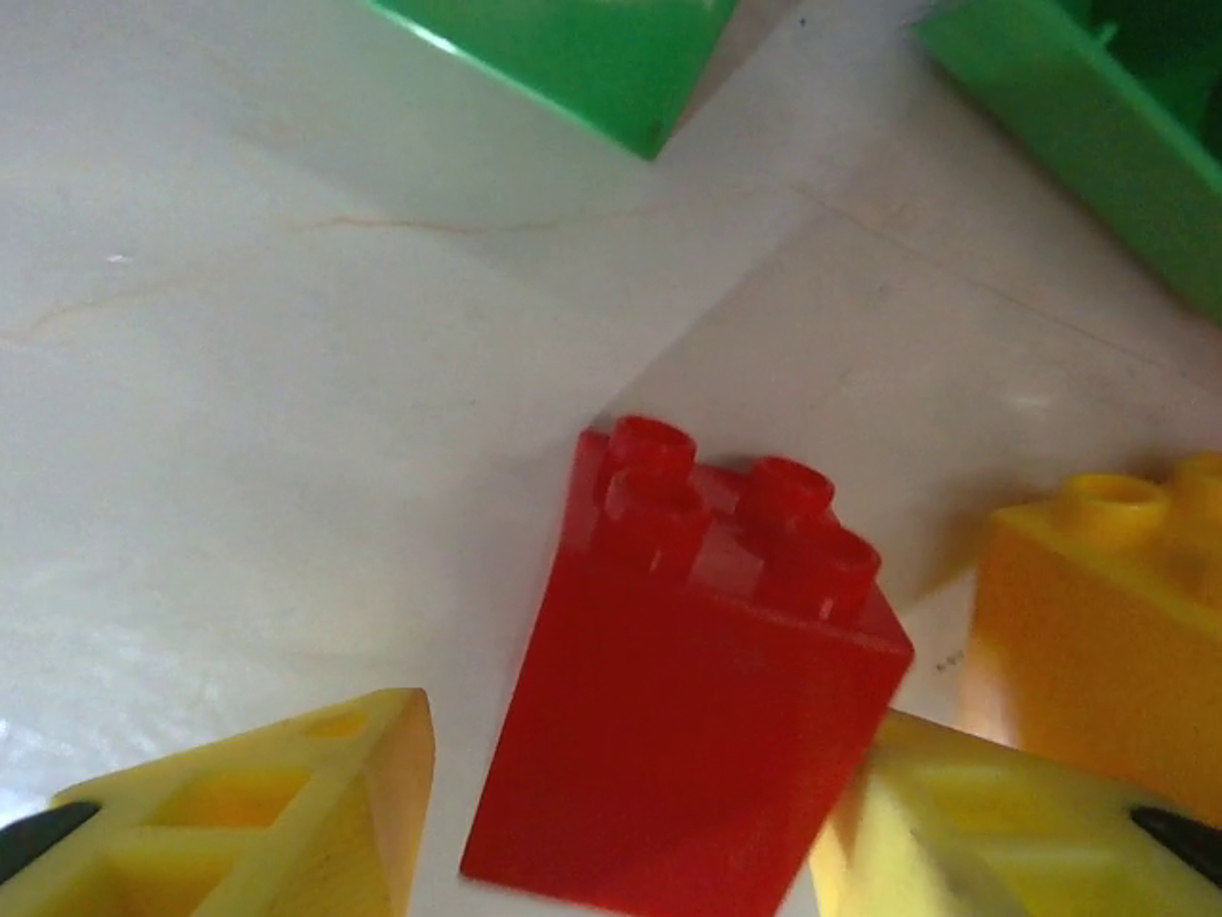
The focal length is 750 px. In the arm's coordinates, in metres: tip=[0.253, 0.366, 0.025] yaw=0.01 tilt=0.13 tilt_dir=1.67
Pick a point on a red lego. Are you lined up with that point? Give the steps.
Red lego: at (718, 654)
Where the gripper would land: (618, 726)
Offset right in the picture ≈ 0.009 m
Offset up in the picture ≈ 0.024 m
Picture right, in the arm's axes = (cos(yaw), sin(yaw)) = (cos(0.01), sin(0.01)) = (1.000, 0.010)
Picture up, in the arm's axes = (-sin(yaw), cos(yaw)) = (-0.010, 1.000)
Move = offset right · picture right + offset up · picture up = 0.009 · (1.000, 0.010) + 0.024 · (-0.010, 1.000) = (0.009, 0.024) m
Target = tip + move = (0.253, 0.366) + (0.009, 0.024) = (0.262, 0.390) m
Length of the move = √(0.009² + 0.024²) = 0.026 m
Lined up (within 0.02 m)? 0.026 ≥ 0.02, so no
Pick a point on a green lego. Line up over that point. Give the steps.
Green lego: at (1104, 85)
Where the gripper would land: (618, 726)
Offset right in the picture ≈ 0.037 m
Offset up in the picture ≈ 0.071 m
Picture right, in the arm's axes = (cos(yaw), sin(yaw)) = (cos(0.01), sin(0.01)) = (1.000, 0.010)
Picture up, in the arm's axes = (-sin(yaw), cos(yaw)) = (-0.010, 1.000)
Move = offset right · picture right + offset up · picture up = 0.037 · (1.000, 0.010) + 0.071 · (-0.010, 1.000) = (0.036, 0.071) m
Target = tip + move = (0.253, 0.366) + (0.036, 0.071) = (0.289, 0.437) m
Length of the move = √(0.036² + 0.071²) = 0.080 m
Lined up already (within 0.02 m)? 0.080 ≥ 0.02, so no
